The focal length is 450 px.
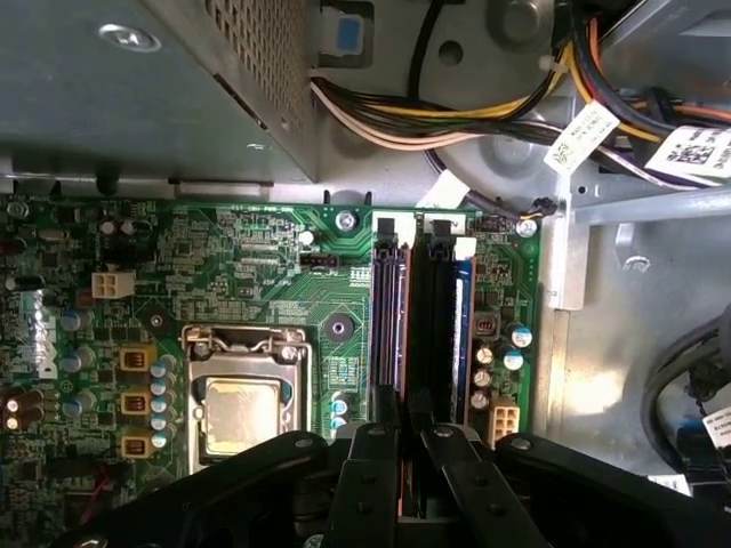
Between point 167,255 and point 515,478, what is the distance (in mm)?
150

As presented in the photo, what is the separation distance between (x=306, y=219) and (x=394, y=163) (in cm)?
4.3

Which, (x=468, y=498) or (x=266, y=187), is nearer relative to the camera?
(x=468, y=498)

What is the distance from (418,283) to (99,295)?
12.2 centimetres

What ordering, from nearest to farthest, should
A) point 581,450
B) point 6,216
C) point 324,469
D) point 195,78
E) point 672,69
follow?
point 195,78 → point 324,469 → point 672,69 → point 6,216 → point 581,450

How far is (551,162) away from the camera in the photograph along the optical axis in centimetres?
15.8

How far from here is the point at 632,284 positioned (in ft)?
0.655

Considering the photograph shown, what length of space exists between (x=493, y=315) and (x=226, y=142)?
119 mm

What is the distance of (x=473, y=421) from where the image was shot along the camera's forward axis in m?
0.178

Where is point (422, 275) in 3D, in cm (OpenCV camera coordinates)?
(2.0, -0.1, 16.4)

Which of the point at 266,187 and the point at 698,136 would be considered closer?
the point at 698,136

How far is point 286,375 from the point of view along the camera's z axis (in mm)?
182

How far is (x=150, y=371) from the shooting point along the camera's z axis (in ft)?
0.600

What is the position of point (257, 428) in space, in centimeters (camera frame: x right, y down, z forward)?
(-4.4, 6.1, 18.4)

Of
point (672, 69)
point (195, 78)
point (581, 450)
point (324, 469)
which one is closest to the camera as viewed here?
point (195, 78)

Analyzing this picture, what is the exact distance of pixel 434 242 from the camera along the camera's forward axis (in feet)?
0.546

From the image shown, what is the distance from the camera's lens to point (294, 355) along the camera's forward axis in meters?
0.184

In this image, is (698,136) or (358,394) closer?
(698,136)

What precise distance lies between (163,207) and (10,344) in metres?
0.088

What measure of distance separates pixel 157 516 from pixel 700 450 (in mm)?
207

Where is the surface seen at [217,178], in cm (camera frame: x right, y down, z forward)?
(-5.9, -4.0, 17.8)

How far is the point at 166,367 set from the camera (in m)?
0.183

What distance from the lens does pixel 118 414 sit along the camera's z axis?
7.43 inches
